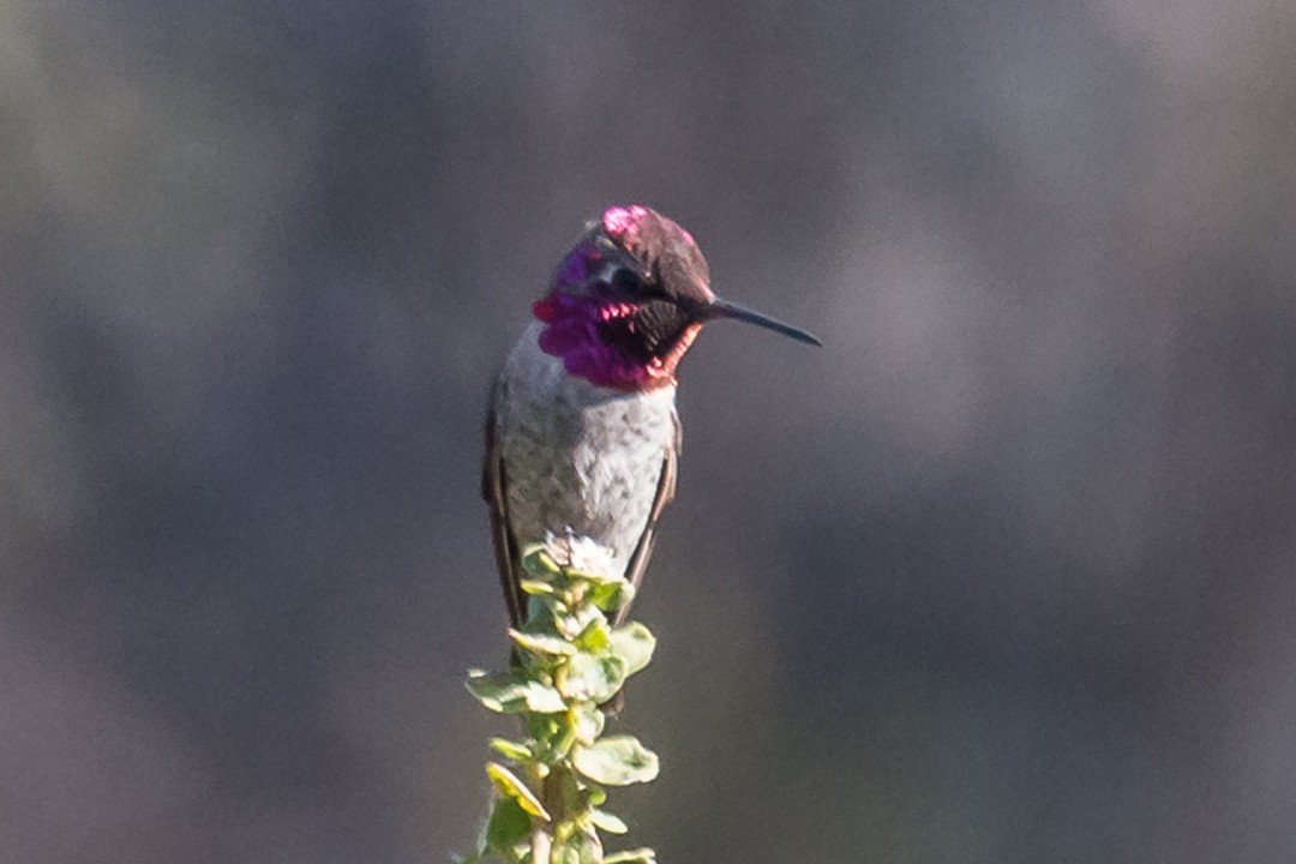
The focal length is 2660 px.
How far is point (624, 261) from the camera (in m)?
0.383
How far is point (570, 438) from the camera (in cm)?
41.5
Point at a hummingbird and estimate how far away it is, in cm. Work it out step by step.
Location: (599, 395)
Endpoints: (517, 624), (665, 216)
Size in the image = sqrt((665 - 517)^2 + (624 - 216)^2) = 434 px
Real size ≈ 6.7 cm
Depth = focal length * real size / size in the image = 2660 * 6.7 / 434 = 41.1 cm
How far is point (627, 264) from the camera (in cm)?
38.2
